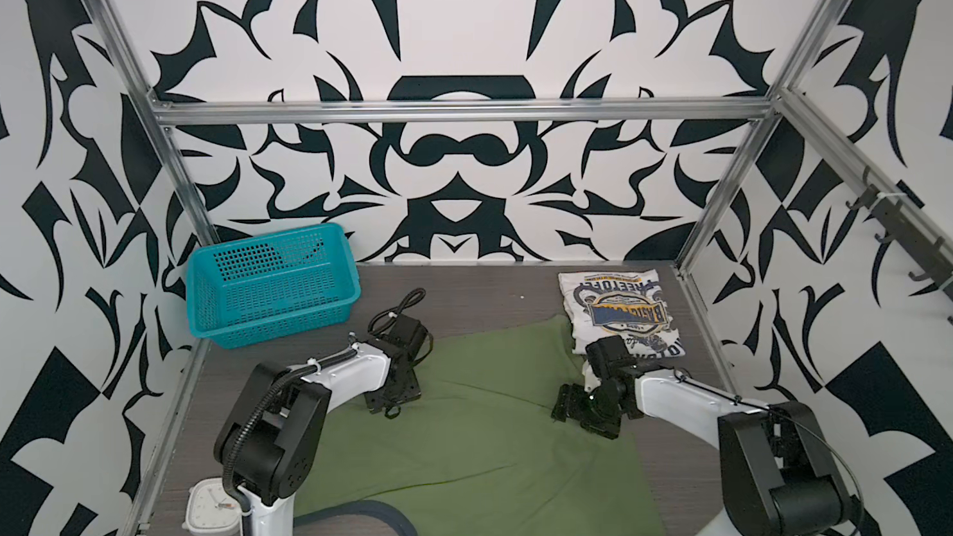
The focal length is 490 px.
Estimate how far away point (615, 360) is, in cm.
77.4
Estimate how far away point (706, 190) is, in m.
1.120
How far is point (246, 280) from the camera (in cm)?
118.5
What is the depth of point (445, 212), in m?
1.175
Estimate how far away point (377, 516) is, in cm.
86.3
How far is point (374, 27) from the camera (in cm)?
85.3
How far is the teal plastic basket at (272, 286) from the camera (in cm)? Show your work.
Endpoints: (186, 301), (359, 272)
True size ≈ 36.9 cm
Size in pixels = √((359 − 186)² + (301 − 272)²) = 175 px
Depth = focal length × true size / size in pixels = 490 × 36.9 / 175 = 103.3 cm
